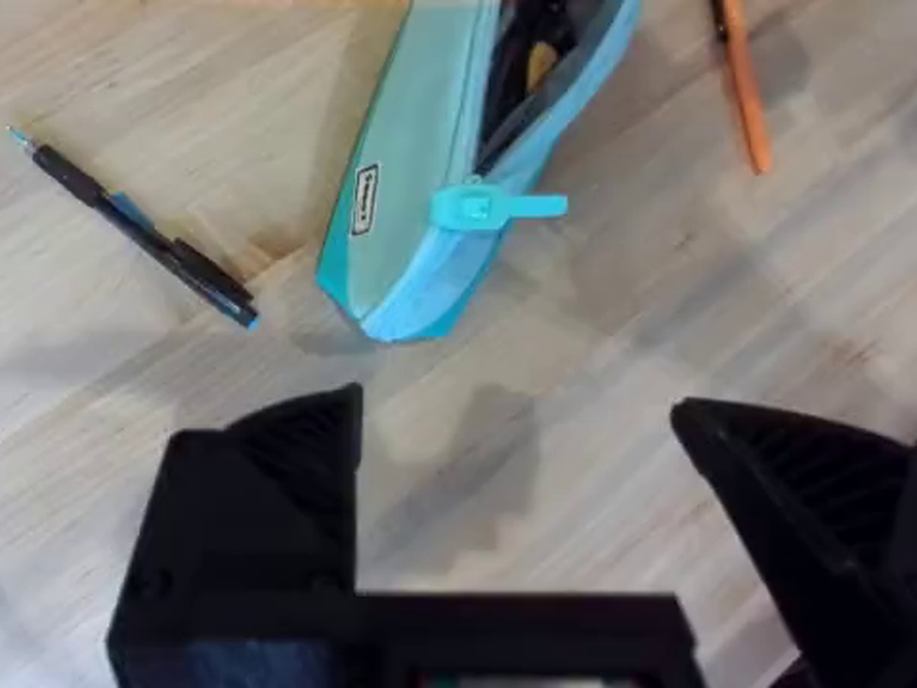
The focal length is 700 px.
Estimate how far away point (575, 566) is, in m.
0.382
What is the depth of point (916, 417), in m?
0.444
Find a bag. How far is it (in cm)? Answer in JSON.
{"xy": [472, 111], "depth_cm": 28.5}
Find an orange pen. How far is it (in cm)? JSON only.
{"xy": [726, 31], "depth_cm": 42.4}
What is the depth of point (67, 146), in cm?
33.9
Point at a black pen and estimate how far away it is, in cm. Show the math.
Location: (174, 255)
Endpoints: (8, 129), (256, 317)
Size in the image = √((256 - 8)² + (317 - 129)²) = 311 px
Real size ≈ 14.8 cm
Depth = focal length · real size / size in the image = 700 · 14.8 / 311 = 33.3 cm
